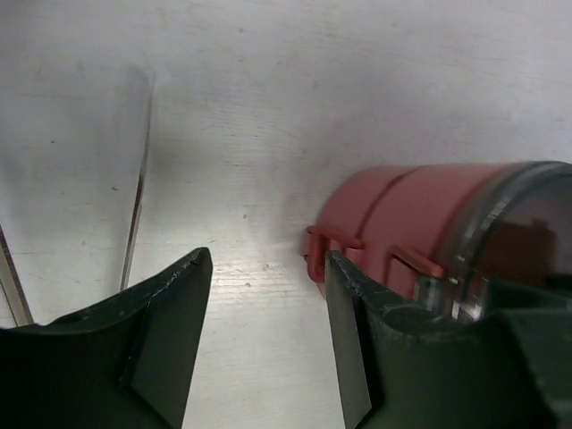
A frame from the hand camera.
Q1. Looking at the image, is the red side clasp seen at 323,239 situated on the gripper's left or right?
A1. For the red side clasp seen at 323,239, it's right.

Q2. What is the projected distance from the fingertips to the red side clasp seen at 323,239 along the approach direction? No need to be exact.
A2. About 7 centimeters along the axis.

